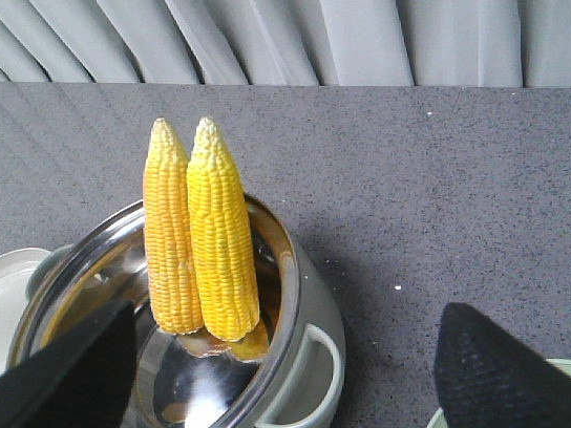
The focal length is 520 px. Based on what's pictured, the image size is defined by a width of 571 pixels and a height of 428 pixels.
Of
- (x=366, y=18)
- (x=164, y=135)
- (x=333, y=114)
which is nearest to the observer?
(x=164, y=135)

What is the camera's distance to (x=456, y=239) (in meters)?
0.487

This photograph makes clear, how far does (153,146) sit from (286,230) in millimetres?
121

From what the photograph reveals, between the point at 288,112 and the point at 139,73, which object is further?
the point at 139,73

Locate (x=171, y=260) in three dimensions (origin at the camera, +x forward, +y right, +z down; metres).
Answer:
(0.412, -0.090, 0.037)

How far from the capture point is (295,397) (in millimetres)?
328

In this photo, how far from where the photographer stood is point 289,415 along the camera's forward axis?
0.327 metres

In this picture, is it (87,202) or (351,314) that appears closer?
(351,314)

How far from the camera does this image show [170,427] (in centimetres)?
43.0

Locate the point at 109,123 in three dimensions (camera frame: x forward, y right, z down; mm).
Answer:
(828, -279, -145)

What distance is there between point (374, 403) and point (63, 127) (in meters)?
0.697

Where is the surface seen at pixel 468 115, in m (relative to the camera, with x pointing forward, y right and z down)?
(0.581, 0.205, -0.110)

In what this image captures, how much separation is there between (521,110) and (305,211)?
256 mm

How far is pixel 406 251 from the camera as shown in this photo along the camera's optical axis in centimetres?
49.9

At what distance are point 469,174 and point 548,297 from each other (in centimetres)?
15.3

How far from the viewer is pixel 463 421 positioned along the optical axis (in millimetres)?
104

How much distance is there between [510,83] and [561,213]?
184mm

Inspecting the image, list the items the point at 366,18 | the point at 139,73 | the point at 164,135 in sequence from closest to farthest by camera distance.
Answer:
1. the point at 164,135
2. the point at 366,18
3. the point at 139,73

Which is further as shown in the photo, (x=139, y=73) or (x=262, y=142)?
(x=139, y=73)

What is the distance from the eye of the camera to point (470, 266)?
18.29 inches

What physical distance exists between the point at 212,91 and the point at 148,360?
1.472 ft

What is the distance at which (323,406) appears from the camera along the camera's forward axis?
0.988 ft

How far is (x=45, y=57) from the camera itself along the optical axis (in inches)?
36.41
